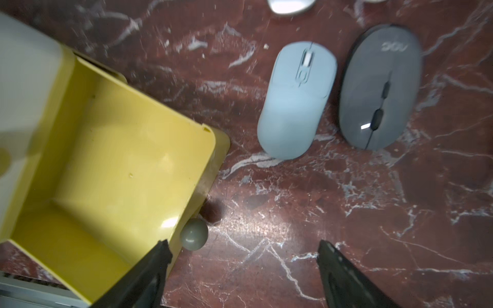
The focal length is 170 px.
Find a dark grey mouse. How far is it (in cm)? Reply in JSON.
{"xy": [382, 74], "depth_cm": 14.7}
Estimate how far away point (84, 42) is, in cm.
24.0
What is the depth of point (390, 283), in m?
0.174
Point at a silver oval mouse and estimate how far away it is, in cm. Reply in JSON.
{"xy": [305, 65], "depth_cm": 16.0}
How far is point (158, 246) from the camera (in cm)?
8.6
